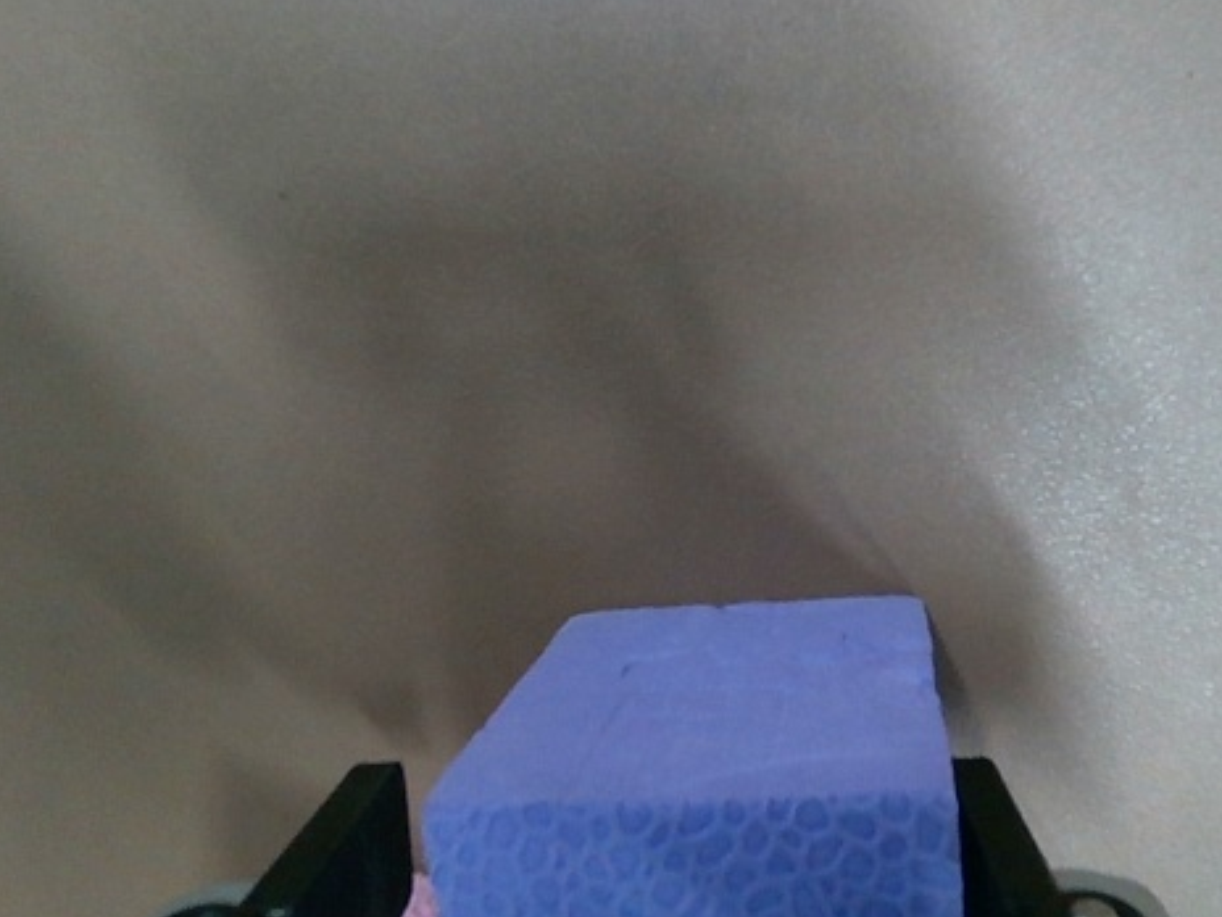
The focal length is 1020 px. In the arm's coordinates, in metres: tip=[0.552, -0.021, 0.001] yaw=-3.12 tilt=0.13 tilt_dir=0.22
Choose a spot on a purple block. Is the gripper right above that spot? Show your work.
Purple block: pixel (693, 839)
Going straight down, the gripper lands at: (676, 786)
Offset right in the image ≈ 0.013 m
Offset up in the image ≈ 0.024 m, ignoring height (the point only appears below the landing spot because of the viewpoint)
Image right, in the arm's axes = (cos(yaw), sin(yaw)) = (cos(-3.12), sin(-3.12)) = (-1.000, -0.022)
Image up, in the arm's axes = (-sin(yaw), cos(yaw)) = (0.022, -1.000)
Move = offset right × image right + offset up × image up = 0.013 × (-1.000, -0.022) + 0.024 × (0.022, -1.000) = (-0.012, -0.024) m
New position = tip + move = (0.552, -0.021) + (-0.012, -0.024) = (0.540, -0.045) m
Length of the move = √((-0.012)² + (-0.024)²) = 0.027 m
Lined up (within 0.02 m)? 0.027 ≥ 0.02, so no
